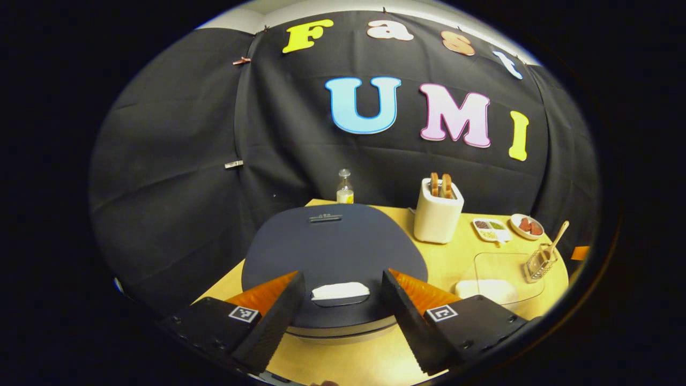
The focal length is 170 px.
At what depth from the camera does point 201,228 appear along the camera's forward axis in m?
0.575

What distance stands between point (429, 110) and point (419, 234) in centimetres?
56.5

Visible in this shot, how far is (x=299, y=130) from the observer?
28.12 inches

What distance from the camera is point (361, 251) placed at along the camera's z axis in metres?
0.207

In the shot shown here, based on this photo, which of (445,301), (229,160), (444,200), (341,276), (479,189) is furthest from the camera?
(229,160)

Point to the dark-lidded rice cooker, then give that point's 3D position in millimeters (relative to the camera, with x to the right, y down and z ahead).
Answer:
(332,251), at (-13, 80, 207)

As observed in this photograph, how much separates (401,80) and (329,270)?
0.793m

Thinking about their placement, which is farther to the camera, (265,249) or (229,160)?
(229,160)

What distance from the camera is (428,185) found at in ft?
1.708

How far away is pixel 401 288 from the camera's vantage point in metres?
0.103

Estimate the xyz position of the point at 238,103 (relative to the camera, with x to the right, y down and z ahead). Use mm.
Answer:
(-554, -565, 655)

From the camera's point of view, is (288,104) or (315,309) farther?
(288,104)

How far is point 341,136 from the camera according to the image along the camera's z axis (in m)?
0.701

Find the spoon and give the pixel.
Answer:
[563,229]

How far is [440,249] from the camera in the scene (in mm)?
435

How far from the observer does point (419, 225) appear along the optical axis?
1.586 feet

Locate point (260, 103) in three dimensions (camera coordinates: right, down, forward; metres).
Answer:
(-0.428, -0.551, 0.695)

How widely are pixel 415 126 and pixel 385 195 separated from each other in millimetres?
372

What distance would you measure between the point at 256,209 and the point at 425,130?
37.71 inches
